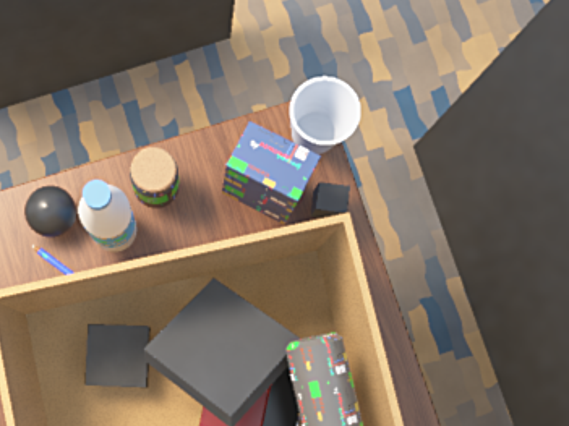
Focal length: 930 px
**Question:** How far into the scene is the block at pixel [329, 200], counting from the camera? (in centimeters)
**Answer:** 118.3

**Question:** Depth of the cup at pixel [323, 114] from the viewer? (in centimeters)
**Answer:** 125.4

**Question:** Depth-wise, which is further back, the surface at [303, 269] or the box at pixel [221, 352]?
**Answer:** surface at [303, 269]

